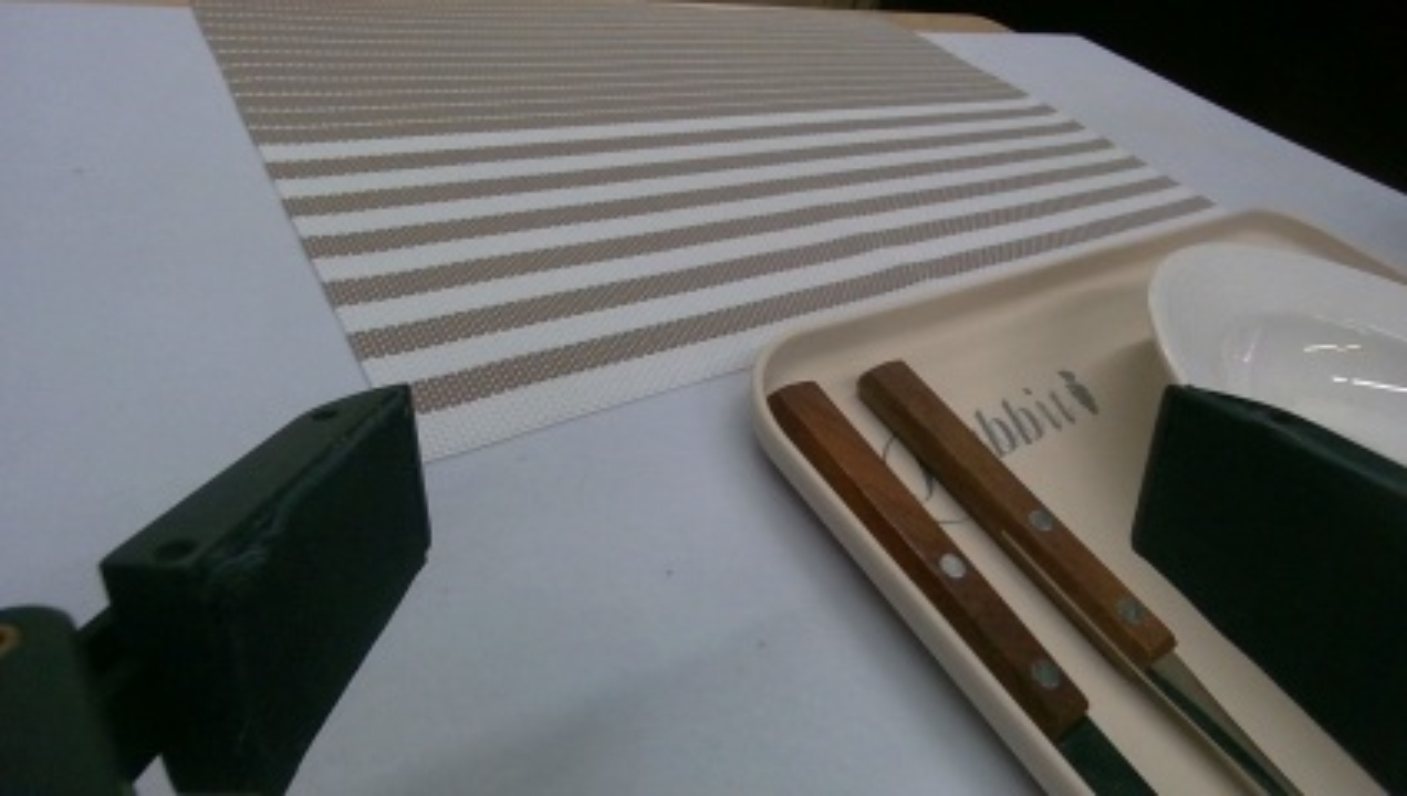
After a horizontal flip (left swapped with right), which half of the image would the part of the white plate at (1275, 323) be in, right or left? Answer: left
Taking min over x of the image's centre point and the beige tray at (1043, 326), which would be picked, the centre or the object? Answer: the centre
